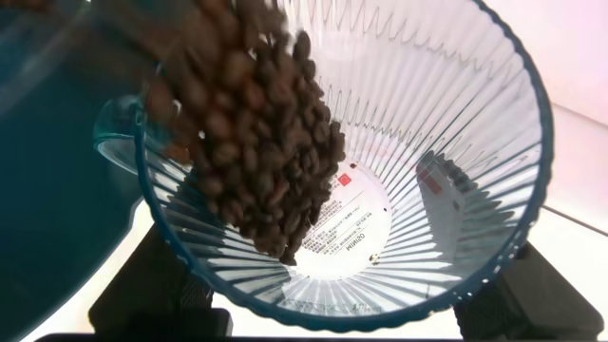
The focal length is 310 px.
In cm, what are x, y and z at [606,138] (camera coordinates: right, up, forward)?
(27.4, 3.3, 27.4)

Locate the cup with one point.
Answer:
[408, 190]

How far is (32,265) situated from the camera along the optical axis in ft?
0.40

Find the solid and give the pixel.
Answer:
(256, 142)

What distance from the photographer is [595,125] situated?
0.28 metres

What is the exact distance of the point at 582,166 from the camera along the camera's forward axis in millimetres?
268

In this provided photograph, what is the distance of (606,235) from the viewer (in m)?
0.26

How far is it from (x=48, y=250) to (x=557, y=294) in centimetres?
17.3

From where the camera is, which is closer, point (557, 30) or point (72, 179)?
point (72, 179)

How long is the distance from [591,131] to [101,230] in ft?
1.26

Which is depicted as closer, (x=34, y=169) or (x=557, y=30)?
(x=34, y=169)

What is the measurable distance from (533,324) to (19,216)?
178 millimetres

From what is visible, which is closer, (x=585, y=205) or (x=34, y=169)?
(x=34, y=169)

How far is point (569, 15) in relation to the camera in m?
0.24

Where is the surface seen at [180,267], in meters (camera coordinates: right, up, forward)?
(-0.030, -0.023, 0.075)

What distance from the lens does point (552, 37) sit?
253 mm

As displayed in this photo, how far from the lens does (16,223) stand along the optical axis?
12.6 centimetres

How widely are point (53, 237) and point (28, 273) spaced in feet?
0.05

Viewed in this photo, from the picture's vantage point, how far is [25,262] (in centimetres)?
12.2

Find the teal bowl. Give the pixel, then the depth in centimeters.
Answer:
(47, 190), 13.6 centimeters
